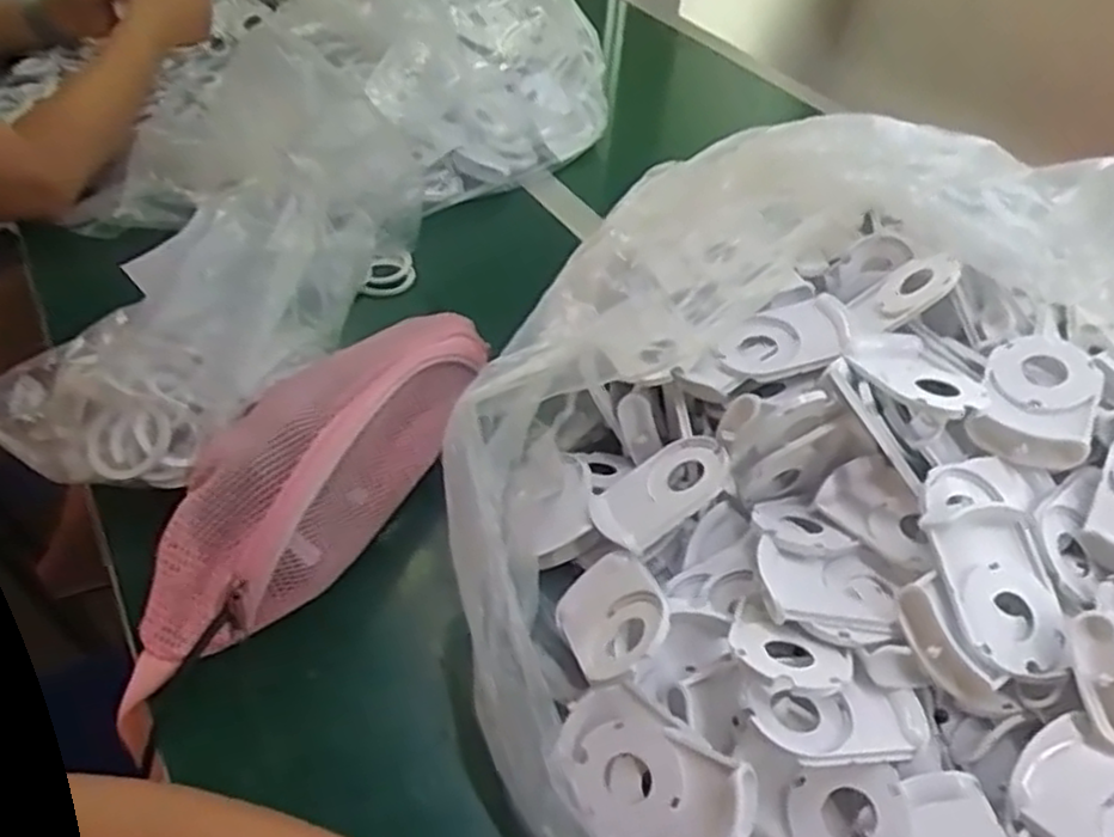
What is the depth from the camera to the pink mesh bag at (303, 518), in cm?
51.1
